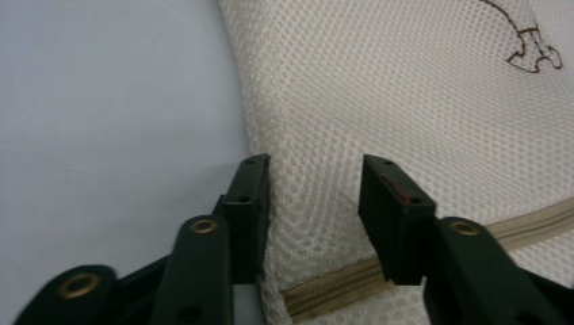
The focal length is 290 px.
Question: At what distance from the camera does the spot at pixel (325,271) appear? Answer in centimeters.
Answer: Close to 9.3 centimeters.

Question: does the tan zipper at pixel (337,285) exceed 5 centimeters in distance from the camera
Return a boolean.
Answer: True

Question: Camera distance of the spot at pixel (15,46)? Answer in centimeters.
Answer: Around 12.4 centimeters.

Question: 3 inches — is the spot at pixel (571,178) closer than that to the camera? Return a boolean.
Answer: False

